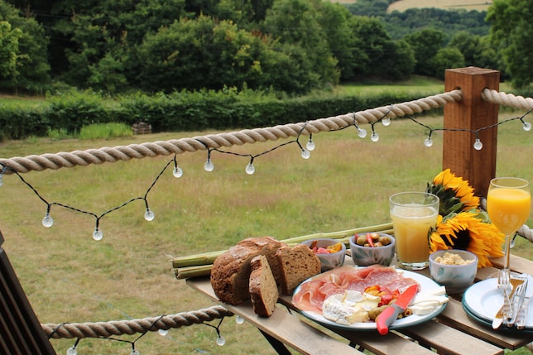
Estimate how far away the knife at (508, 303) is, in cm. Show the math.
Opposite edges: (515, 278), (497, 329)
Real size parallel to the image plane ≈ 10.9 cm
Apparent size = √((515 − 497)² + (329 − 278)²) = 54 px
Focal length ≈ 680 px
Distance = focal length × real size ÷ apparent size = 680 × 10.9 ÷ 54 = 137.3 cm
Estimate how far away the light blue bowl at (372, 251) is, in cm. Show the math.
Opposite edges: (350, 249), (394, 249)
Real size parallel to the image plane ≈ 10.7 cm
Apparent size = 394 − 350 = 44 px
Distance = focal length × real size ÷ apparent size = 680 × 10.7 ÷ 44 = 165.4 cm
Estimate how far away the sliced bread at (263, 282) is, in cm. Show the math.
Opposite edges: (256, 256), (268, 317)
Real size parallel to the image plane ≈ 13.2 cm
Apparent size = √((268 − 256)² + (317 − 256)²) = 62 px
Distance = focal length × real size ÷ apparent size = 680 × 13.2 ÷ 62 = 144.8 cm
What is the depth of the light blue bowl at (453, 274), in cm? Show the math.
Opposite edges: (429, 268), (478, 268)
Real size parallel to the image plane ≈ 11.0 cm
Apparent size = 478 − 429 = 49 px
Distance = focal length × real size ÷ apparent size = 680 × 11.0 ÷ 49 = 152.7 cm
